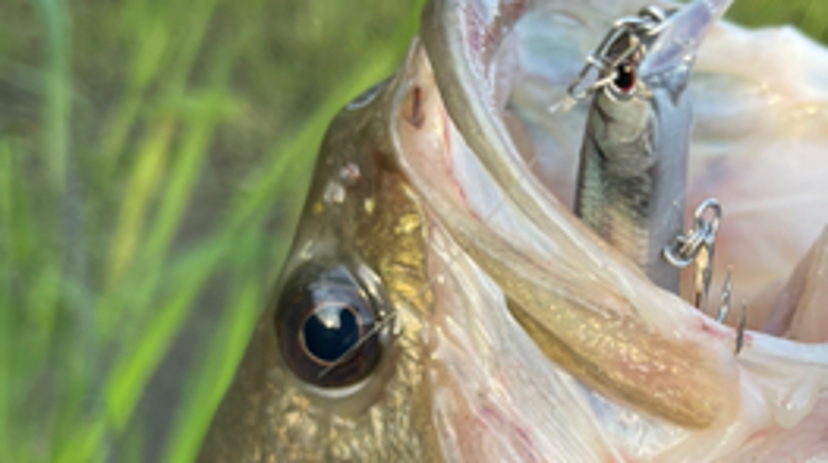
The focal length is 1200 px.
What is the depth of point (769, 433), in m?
0.198
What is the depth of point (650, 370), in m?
0.193
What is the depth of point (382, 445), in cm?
22.1
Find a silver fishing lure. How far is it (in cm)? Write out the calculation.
Pixel: (646, 133)
Endpoints: (646, 275), (659, 7)
Apparent span = sqrt((659 - 646)^2 + (275 - 7)^2) = 268 px
Actual span: about 4.2 cm
Depth = focal length * actual span / apparent span = 1200 * 4.2 / 268 = 18.8 cm
